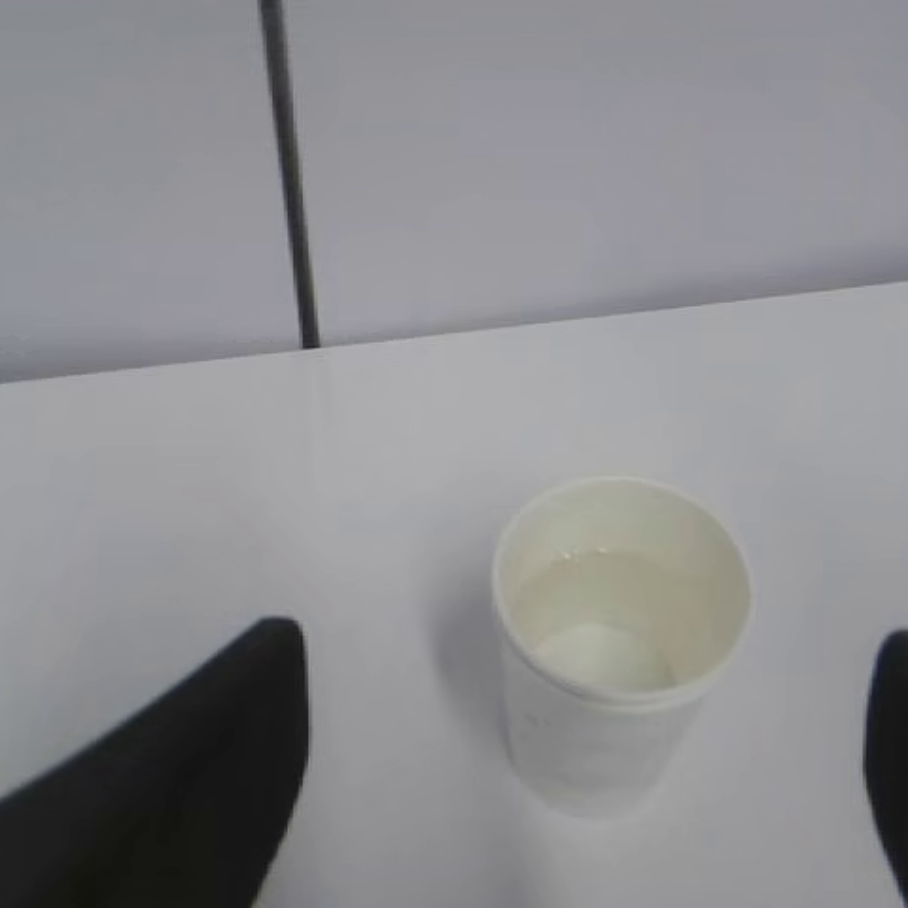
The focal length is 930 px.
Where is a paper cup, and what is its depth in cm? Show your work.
Location: (621, 581)
Opposite edges: (609, 479), (643, 795)
Size in the image = sqrt((643 - 609)^2 + (795 - 479)^2) = 318 px
Actual size: about 9.8 cm
Depth = focal length * actual size / size in the image = 930 * 9.8 / 318 = 28.7 cm
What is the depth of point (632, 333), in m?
0.48
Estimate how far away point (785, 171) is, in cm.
48.0
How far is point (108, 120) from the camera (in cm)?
35.3
